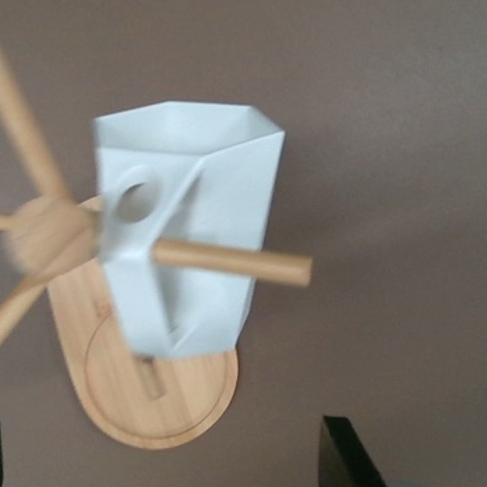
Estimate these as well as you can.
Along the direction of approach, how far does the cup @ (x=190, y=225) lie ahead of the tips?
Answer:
Looks like 2.0 inches.
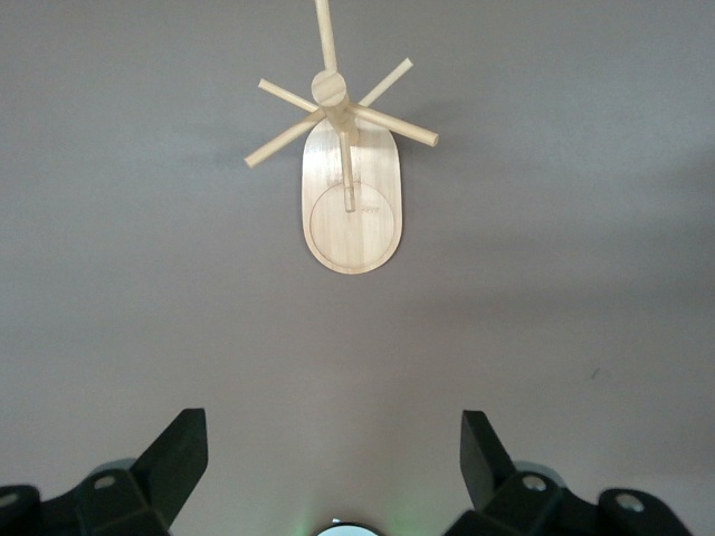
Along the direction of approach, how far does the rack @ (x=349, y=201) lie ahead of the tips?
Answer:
Looks like 10.7 inches.
